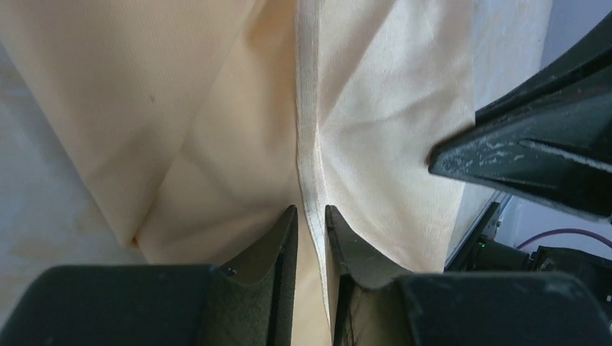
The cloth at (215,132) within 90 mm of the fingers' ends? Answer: Yes.
